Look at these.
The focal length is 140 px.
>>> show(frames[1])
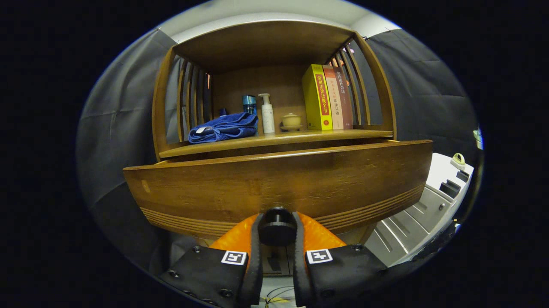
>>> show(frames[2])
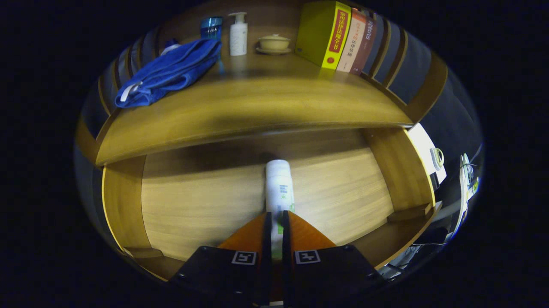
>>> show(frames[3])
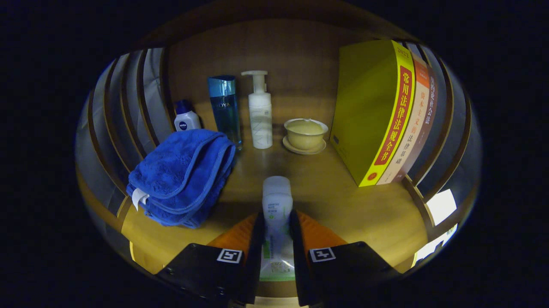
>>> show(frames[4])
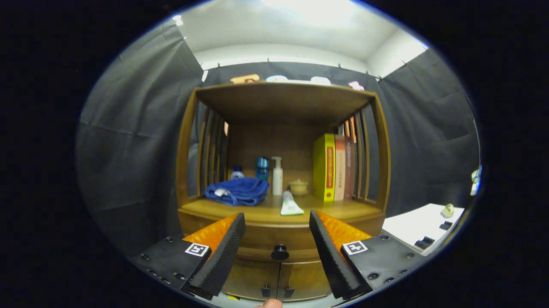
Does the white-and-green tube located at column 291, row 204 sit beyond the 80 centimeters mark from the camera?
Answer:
No.
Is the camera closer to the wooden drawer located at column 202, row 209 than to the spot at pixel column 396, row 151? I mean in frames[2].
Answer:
Yes.
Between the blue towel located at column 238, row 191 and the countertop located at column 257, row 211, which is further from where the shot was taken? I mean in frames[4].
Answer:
I'd go with the blue towel.
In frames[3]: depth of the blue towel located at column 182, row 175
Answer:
It's roughly 14.1 centimeters from the lens.
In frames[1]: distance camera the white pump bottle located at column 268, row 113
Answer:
It's 53.2 centimeters away.
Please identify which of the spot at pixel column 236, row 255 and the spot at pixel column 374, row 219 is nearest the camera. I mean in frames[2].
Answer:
The spot at pixel column 236, row 255, I think.
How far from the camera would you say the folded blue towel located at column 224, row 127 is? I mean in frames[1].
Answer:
Depth: 33.6 centimeters.
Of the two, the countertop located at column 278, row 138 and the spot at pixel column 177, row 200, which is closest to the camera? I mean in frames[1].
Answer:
The spot at pixel column 177, row 200 sits closer.
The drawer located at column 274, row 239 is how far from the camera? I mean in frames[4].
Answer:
The drawer located at column 274, row 239 sits about 26.3 centimeters away.
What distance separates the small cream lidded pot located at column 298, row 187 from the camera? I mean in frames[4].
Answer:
The camera is 55.8 centimeters from the small cream lidded pot located at column 298, row 187.
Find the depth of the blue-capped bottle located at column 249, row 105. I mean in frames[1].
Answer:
50.2 centimeters, roughly.
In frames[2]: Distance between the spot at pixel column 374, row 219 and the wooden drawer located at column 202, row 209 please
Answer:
About 31.4 centimeters apart.
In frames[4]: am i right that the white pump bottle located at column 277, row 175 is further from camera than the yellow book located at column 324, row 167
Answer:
Yes.
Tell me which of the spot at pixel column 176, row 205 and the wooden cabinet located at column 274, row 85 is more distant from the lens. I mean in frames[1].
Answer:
The wooden cabinet located at column 274, row 85 is more distant.
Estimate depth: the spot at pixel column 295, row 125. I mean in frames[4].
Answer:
The spot at pixel column 295, row 125 sits about 67.8 centimeters away.
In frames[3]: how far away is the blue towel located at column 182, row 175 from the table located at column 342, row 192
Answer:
Looks like 22.7 centimeters.
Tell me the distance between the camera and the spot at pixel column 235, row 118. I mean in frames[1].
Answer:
The camera is 37.8 centimeters from the spot at pixel column 235, row 118.
